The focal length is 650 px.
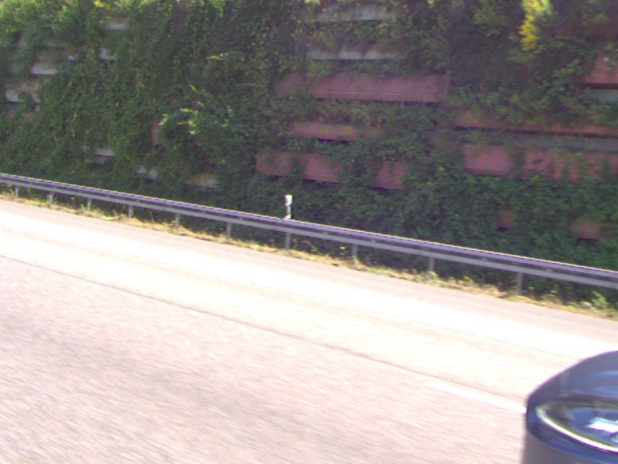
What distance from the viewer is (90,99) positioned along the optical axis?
26048 mm

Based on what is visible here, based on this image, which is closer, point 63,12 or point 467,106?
point 467,106

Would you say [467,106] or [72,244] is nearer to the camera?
[72,244]

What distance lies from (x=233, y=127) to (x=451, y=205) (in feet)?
25.9

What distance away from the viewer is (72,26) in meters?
27.7

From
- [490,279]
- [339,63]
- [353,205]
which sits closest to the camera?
[490,279]

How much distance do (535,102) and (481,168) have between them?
213cm

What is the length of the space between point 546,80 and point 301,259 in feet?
24.9

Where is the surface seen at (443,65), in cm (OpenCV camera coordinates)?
(368, -436, 1728)

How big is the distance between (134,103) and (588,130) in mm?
16200

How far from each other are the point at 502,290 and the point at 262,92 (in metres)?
10.8

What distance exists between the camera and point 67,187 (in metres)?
21.2

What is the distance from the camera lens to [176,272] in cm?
1074

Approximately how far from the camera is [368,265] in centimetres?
1635

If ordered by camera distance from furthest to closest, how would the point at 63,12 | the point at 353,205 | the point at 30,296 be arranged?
the point at 63,12
the point at 353,205
the point at 30,296

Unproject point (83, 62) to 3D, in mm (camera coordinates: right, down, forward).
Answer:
(-9215, -6738, 27596)

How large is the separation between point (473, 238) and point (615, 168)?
12.3 feet

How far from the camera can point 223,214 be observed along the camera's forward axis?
56.8 feet

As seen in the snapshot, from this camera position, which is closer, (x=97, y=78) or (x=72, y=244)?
(x=72, y=244)

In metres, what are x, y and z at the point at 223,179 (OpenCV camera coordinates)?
(-2.70, -1.64, 21.15)

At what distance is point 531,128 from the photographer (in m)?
16.1

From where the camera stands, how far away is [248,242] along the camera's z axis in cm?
1832

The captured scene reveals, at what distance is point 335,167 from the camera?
19205 mm
